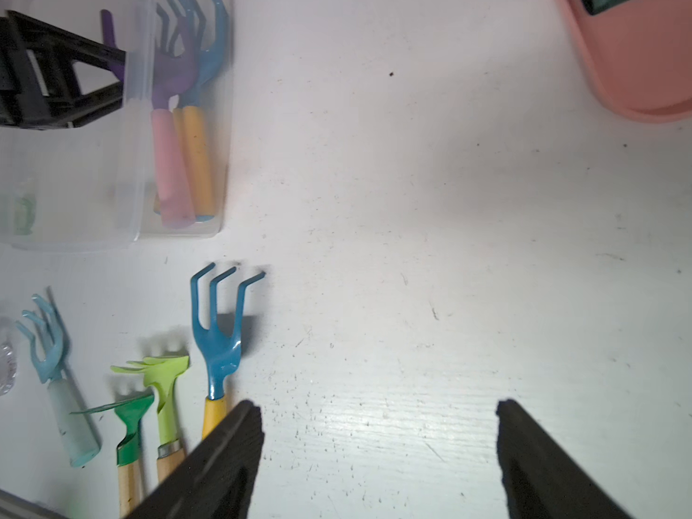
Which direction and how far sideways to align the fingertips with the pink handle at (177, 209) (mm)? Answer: About 161mm left.
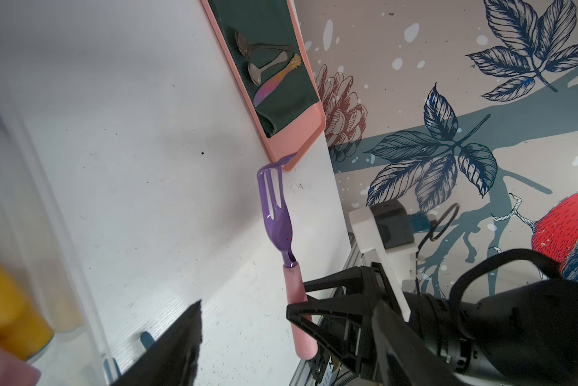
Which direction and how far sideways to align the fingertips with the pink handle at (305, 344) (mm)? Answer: About 17mm right.
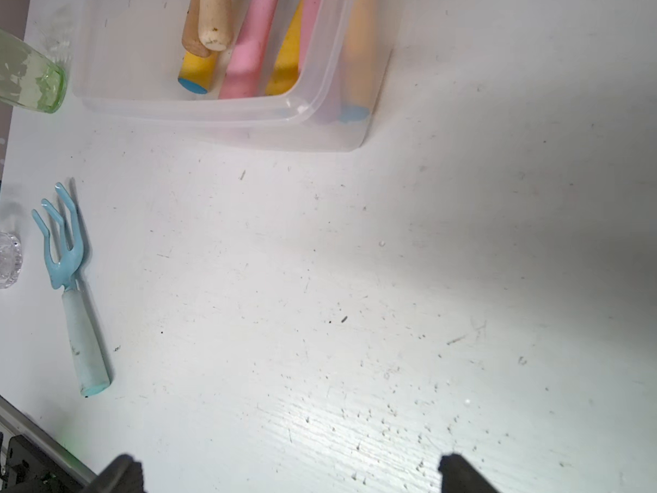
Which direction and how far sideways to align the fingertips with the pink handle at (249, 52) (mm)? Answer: About 26mm left.
